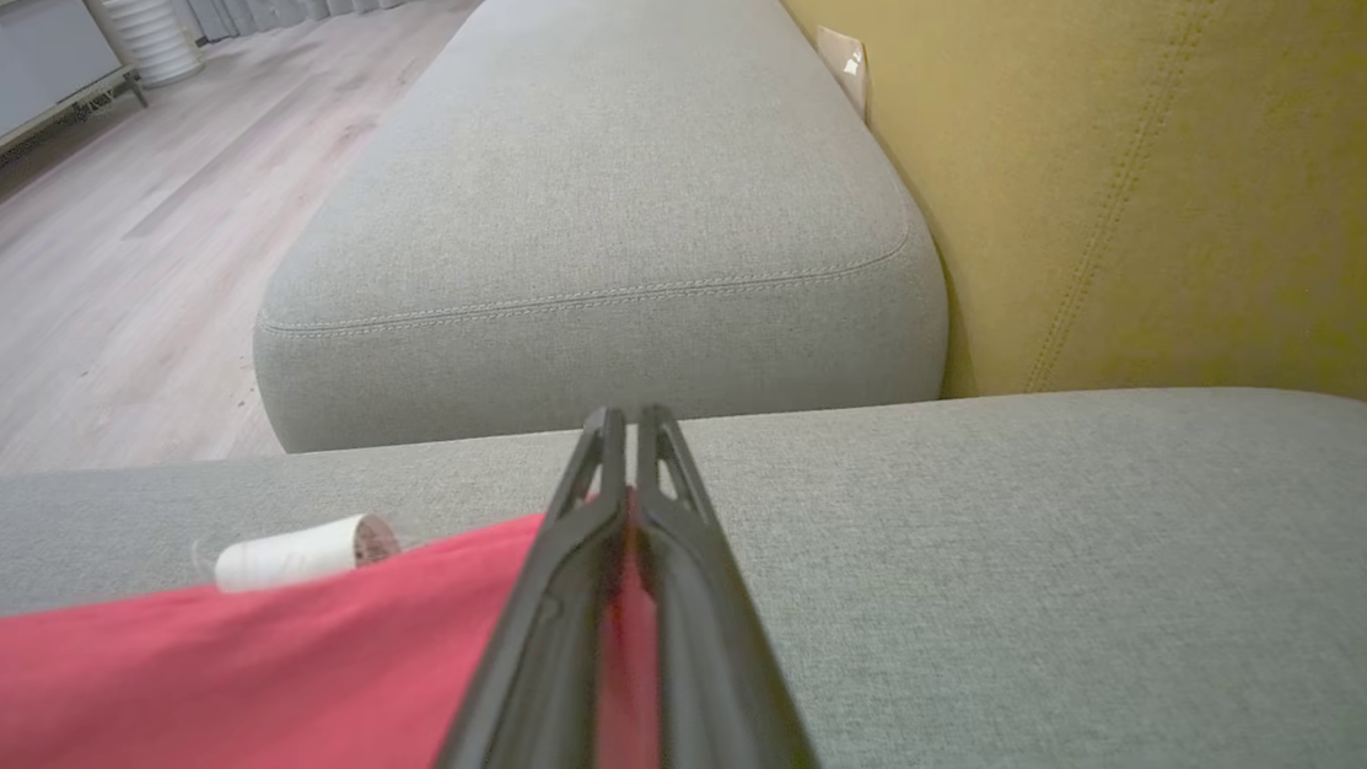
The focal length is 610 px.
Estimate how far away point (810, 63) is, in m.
0.66
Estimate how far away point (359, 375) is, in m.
0.46
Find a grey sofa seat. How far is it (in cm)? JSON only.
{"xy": [619, 230], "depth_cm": 45.3}
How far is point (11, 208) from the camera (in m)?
1.81
